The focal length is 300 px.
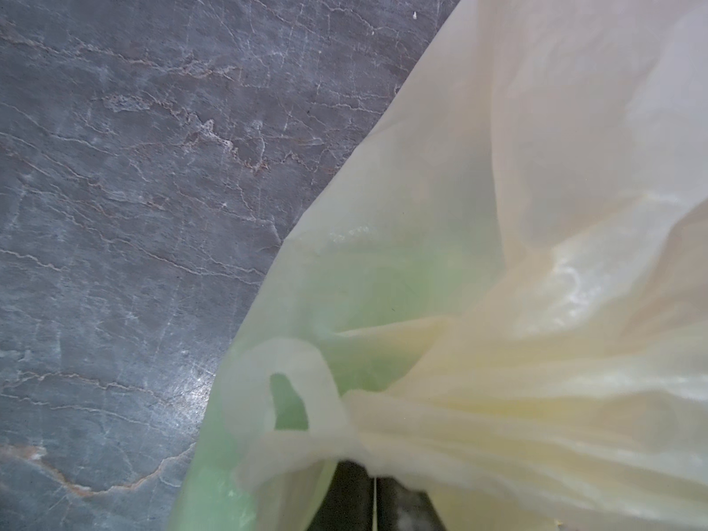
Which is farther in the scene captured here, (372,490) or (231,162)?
(231,162)

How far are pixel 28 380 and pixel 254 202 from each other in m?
0.129

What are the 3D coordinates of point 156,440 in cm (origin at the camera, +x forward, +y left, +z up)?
(15.8, 9.8, -8.2)

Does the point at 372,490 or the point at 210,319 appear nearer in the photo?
the point at 372,490

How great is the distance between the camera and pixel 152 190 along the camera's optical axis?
0.531 feet

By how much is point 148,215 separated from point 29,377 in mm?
87

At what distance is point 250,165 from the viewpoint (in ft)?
0.556

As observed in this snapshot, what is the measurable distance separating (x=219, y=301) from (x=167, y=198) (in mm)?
57

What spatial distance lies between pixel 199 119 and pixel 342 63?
0.090 metres

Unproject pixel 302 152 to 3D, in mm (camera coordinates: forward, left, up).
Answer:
(174, 30, 62)

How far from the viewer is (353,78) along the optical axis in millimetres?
181

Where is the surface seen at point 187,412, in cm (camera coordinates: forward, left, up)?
(16.1, 8.5, -7.0)

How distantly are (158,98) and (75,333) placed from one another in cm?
11.9

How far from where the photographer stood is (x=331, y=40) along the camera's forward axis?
0.589ft

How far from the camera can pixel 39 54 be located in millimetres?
157

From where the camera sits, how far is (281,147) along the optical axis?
0.173 m

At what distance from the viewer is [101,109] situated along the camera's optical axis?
0.160m

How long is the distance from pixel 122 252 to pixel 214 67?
0.347ft

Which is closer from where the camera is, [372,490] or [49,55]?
[372,490]

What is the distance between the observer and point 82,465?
0.503 feet

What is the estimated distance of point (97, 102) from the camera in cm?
16.0
